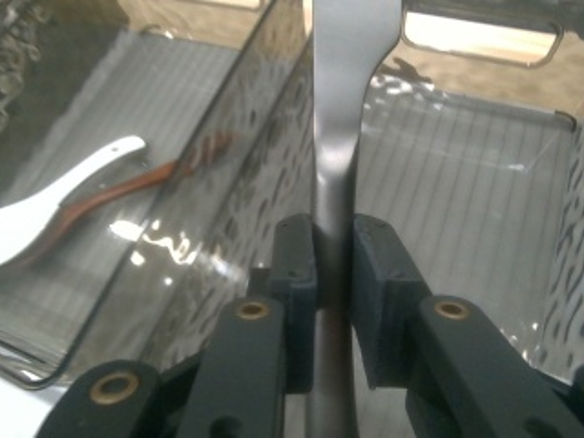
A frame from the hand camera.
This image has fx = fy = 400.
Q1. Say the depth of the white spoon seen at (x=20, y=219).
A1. Roughly 24.1 cm.

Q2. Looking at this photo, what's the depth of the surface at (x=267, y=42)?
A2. 21.8 cm or so.

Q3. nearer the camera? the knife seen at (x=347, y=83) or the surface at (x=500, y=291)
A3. The nearer one is the knife seen at (x=347, y=83).

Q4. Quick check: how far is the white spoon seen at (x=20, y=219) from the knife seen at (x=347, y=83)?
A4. They're about 23.5 cm apart.

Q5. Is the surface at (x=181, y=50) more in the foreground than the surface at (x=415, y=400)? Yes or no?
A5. No

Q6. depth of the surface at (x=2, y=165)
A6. Roughly 27.1 cm from the viewpoint.

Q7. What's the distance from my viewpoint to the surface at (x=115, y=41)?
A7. It's 33.0 cm away.

